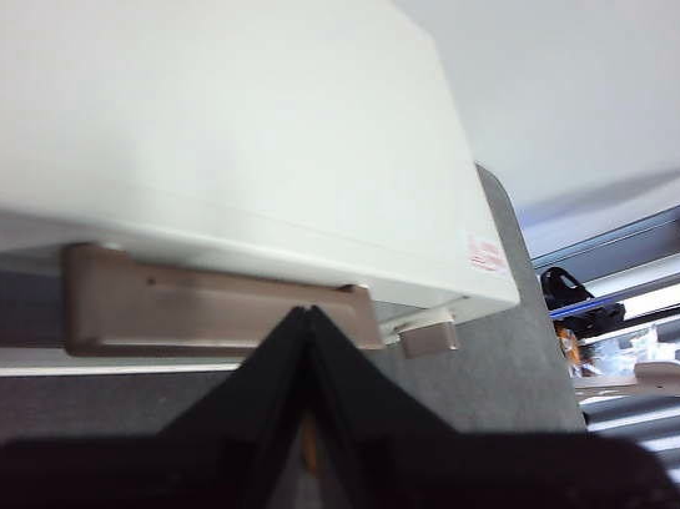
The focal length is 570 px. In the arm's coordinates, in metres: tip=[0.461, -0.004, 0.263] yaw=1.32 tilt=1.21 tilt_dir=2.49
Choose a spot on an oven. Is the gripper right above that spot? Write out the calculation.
Oven: pixel (185, 111)
Where the gripper would land: (194, 397)
Offset right in the image ≈ -0.020 m
Offset up in the image ≈ 0.090 m
Image right, in the arm's axes = (cos(yaw), sin(yaw)) = (cos(1.32), sin(1.32)) = (0.248, 0.969)
Image up, in the arm's axes = (-sin(yaw), cos(yaw)) = (-0.969, 0.248)
Move = offset right * image right + offset up * image up = -0.020 * (0.248, 0.969) + 0.090 * (-0.969, 0.248) = (-0.092, 0.003) m
Target = tip + move = (0.461, -0.004) + (-0.092, 0.003) = (0.369, -0.001) m
Distance to move = sqrt((-0.092)^2 + 0.003^2) = 0.092 m
Lined up (within 0.02 m)? 0.092 >= 0.02, so no
